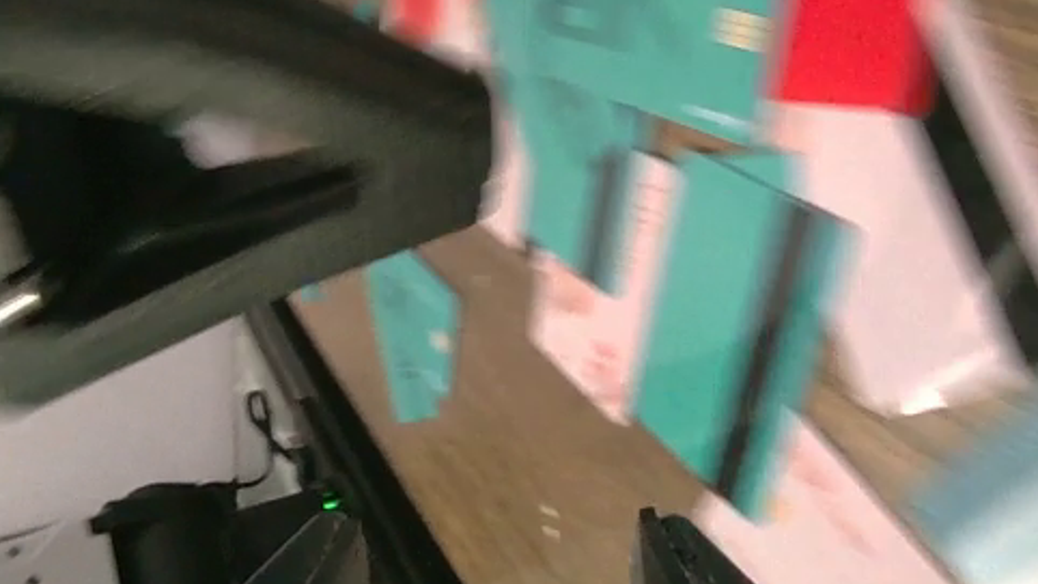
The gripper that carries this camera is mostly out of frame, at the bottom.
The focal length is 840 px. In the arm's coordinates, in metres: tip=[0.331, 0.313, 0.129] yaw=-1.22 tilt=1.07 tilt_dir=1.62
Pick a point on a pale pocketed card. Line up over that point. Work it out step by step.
Pale pocketed card: pixel (832, 559)
Going straight down, the gripper lands at: (1036, 400)
Offset right in the picture ≈ -0.043 m
Offset up in the picture ≈ -0.054 m
Picture right, in the arm's axes = (cos(yaw), sin(yaw)) = (cos(-1.22), sin(-1.22)) = (0.344, -0.939)
Picture up, in the arm's axes = (-sin(yaw), cos(yaw)) = (0.939, 0.344)
Move = offset right × picture right + offset up × picture up = -0.043 × (0.344, -0.939) + (-0.054) × (0.939, 0.344) = (-0.065, 0.022) m
Goal = tip + move = (0.331, 0.313) + (-0.065, 0.022) = (0.266, 0.335) m
Length of the move = √((-0.065)² + 0.022²) = 0.069 m
Lined up to begin with (within 0.02 m)? 0.069 ≥ 0.02, so no
